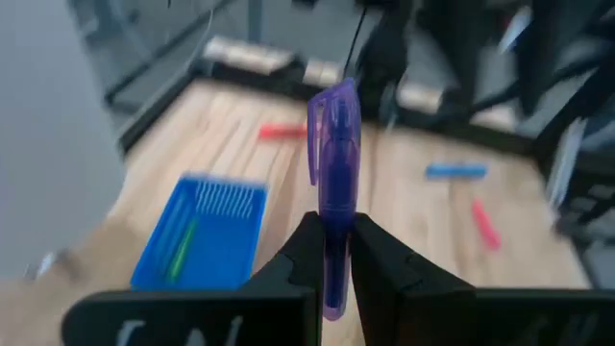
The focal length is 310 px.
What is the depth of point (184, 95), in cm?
60.8
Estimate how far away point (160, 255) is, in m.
0.354
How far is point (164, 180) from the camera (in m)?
0.460
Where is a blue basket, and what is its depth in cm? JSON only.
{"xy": [214, 207], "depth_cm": 42.9}
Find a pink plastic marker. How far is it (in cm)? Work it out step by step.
Location: (492, 238)
Edges: (472, 204), (498, 248)
Size in pixels = √((498 - 472)² + (248 - 204)²) = 51 px
Real size ≈ 8.2 cm
Depth = focal length × real size / size in pixels = 310 × 8.2 / 51 = 49.8 cm
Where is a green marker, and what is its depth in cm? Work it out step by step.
Location: (178, 260)
Edges: (169, 281), (196, 222)
Size in pixels = √((196 - 169)² + (281 - 222)²) = 65 px
Real size ≈ 8.2 cm
Depth = focal length × real size / size in pixels = 310 × 8.2 / 65 = 39.1 cm
